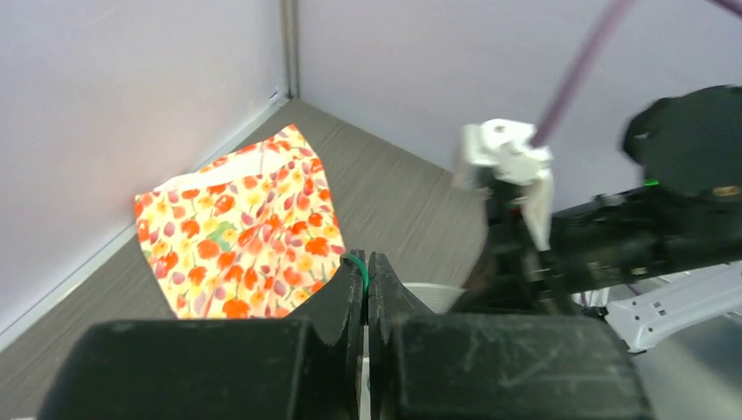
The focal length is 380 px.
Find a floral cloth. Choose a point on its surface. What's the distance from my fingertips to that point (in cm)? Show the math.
Where the fingertips would meet: pixel (364, 257), depth ≈ 14.9 cm
Floral cloth: pixel (241, 240), depth ≈ 66.5 cm
Forward = object depth − fingertip depth = 66.5 − 14.9 = 51.6 cm
Right of the fingertips ≈ -22.6 cm
Down from the fingertips ≈ 3.1 cm
Total distance = √(forward² + right² + down²) = √(51.6² + (-22.6)² + 3.1²) = 56.4 cm
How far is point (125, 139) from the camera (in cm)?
60.5
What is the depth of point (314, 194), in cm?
74.0
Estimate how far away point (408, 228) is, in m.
0.743
